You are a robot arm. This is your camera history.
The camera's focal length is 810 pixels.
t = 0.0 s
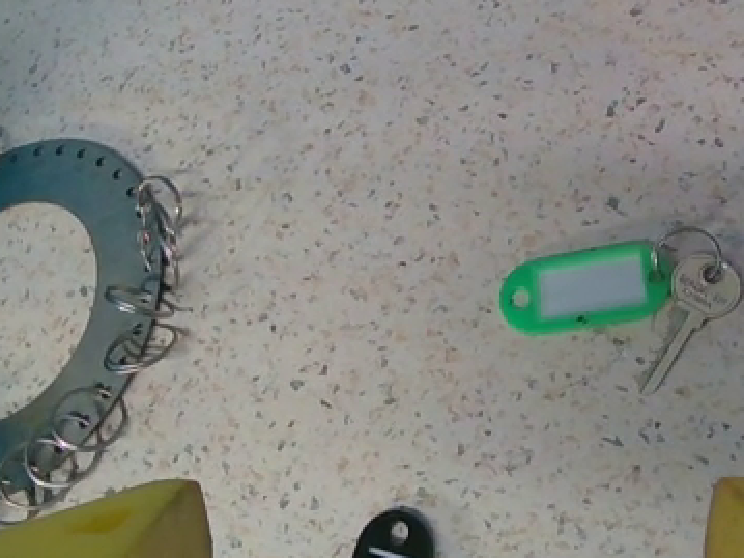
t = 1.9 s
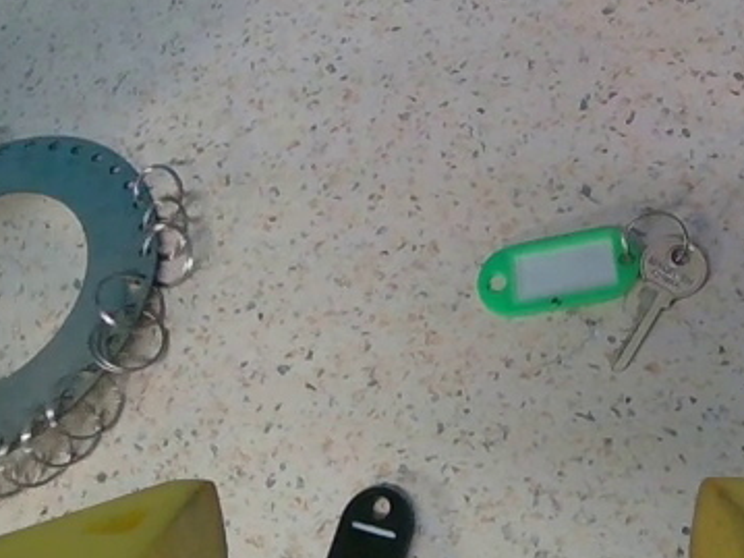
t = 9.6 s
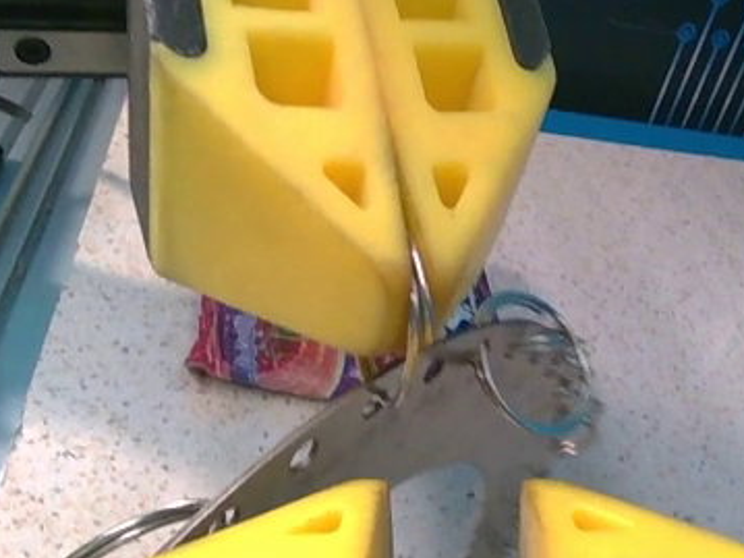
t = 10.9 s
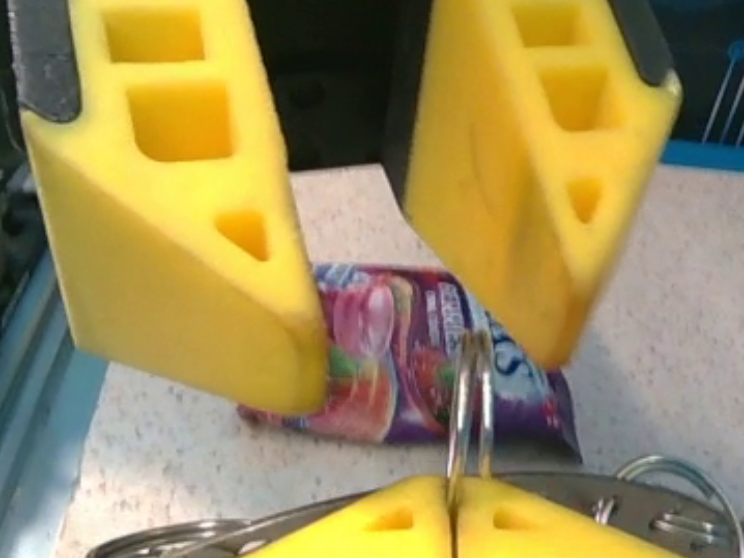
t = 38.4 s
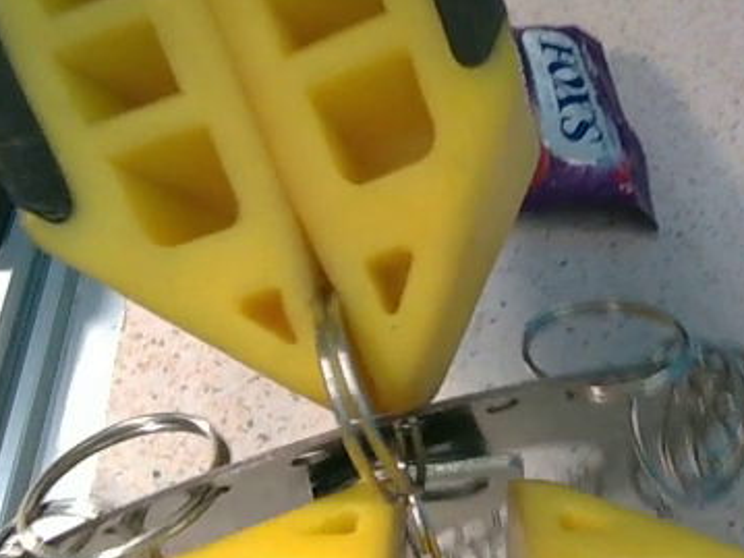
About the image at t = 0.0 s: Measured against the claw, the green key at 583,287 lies right.
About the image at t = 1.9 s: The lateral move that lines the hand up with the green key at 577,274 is 4 cm to the right.
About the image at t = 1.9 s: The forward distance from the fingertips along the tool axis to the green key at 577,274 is 14 cm.
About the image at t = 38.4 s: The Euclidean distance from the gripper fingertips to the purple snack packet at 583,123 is 29 cm.
